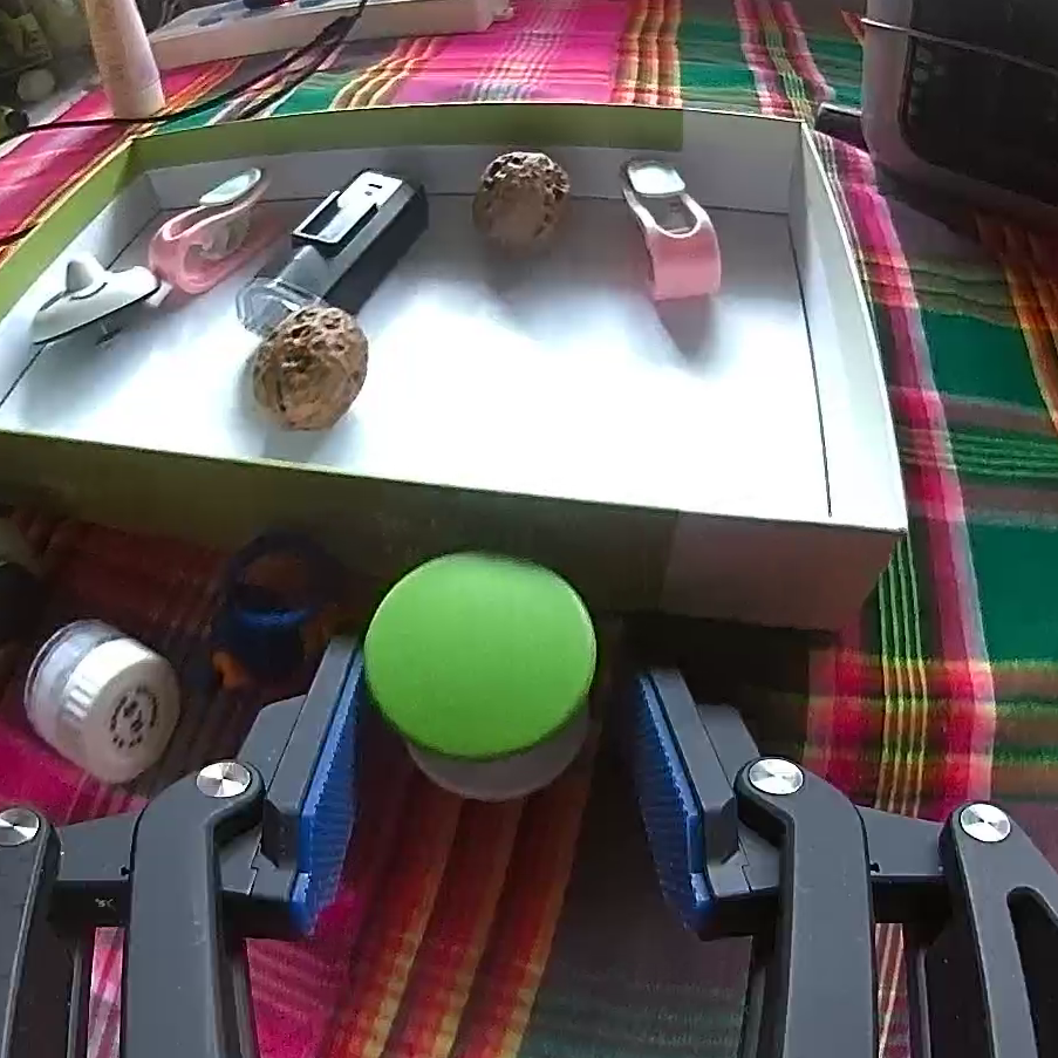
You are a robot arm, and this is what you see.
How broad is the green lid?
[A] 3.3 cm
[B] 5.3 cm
[A]
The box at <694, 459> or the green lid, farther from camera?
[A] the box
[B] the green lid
[A]
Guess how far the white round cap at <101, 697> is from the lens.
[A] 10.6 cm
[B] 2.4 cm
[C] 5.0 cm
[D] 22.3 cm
[A]
